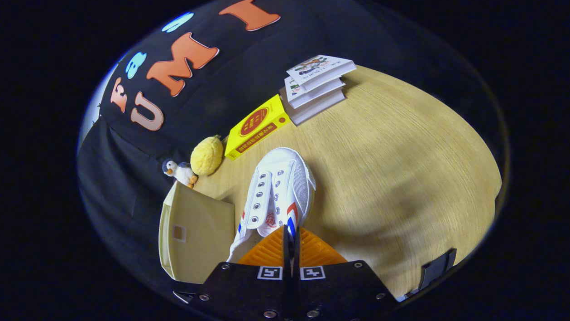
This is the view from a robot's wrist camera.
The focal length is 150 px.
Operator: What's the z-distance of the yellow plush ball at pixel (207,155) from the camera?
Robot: 52.4 cm
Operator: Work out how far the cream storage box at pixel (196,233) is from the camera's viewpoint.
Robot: 22.1 cm
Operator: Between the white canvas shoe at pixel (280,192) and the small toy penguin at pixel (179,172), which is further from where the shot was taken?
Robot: the small toy penguin
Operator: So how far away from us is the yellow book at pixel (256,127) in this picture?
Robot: 46.4 cm
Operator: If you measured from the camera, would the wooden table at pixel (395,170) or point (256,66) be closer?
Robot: the wooden table at pixel (395,170)
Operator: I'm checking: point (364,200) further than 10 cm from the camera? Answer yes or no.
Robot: yes
